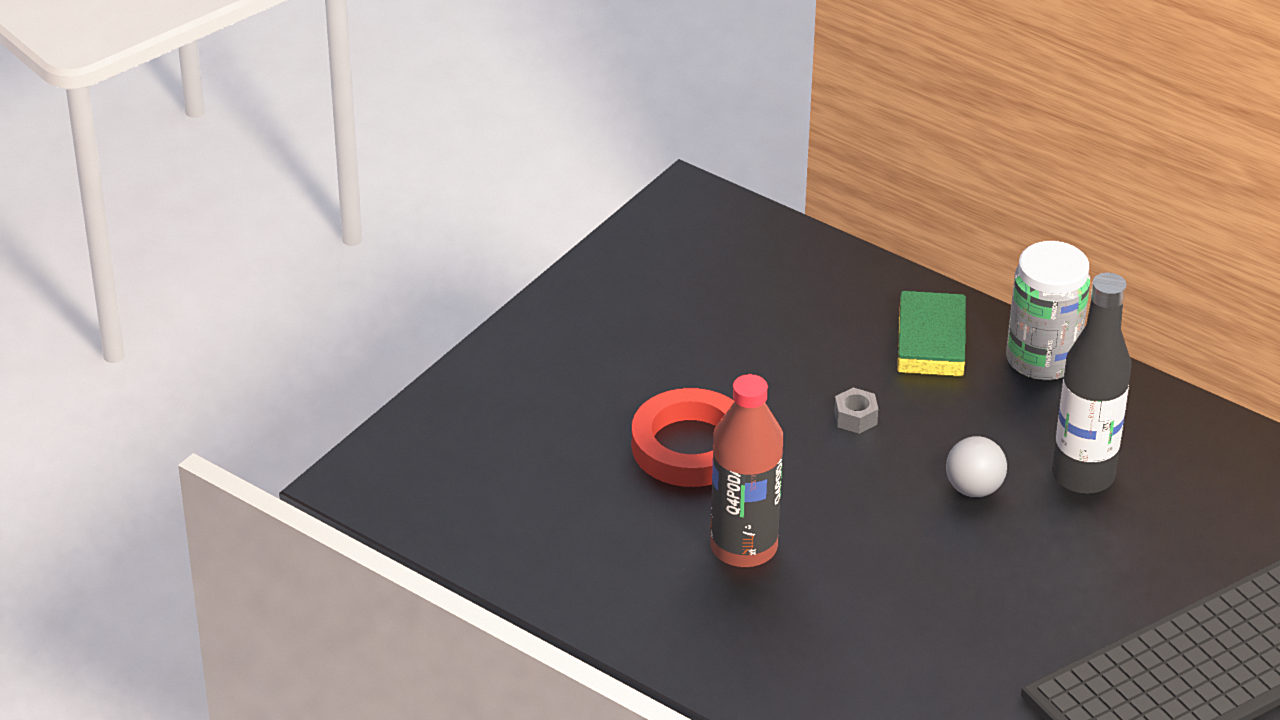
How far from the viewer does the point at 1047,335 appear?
9.769 feet

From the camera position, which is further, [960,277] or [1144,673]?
[960,277]

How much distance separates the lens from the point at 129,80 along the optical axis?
4448 mm

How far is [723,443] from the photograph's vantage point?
107.90 inches

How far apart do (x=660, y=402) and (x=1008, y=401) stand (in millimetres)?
342

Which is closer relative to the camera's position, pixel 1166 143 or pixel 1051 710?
pixel 1051 710

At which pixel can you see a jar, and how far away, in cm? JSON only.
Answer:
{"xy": [1047, 308], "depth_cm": 295.6}

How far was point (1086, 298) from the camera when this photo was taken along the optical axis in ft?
9.754

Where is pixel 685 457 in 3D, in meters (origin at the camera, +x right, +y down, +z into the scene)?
(0.043, 0.092, 2.898)

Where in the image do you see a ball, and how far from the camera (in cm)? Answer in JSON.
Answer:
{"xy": [976, 466], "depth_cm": 285.6}

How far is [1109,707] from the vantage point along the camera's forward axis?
2.670 metres

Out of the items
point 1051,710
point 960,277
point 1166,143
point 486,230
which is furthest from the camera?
point 486,230

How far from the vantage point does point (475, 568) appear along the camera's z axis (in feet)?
9.244

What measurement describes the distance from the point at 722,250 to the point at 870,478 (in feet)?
1.211

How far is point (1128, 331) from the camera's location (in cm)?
342.5

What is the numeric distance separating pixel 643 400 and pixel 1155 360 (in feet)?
2.342

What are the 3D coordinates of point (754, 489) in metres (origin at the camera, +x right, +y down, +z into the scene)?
(0.103, 0.116, 2.759)

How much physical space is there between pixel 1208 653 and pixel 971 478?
0.282 m

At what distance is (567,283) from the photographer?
10.273ft
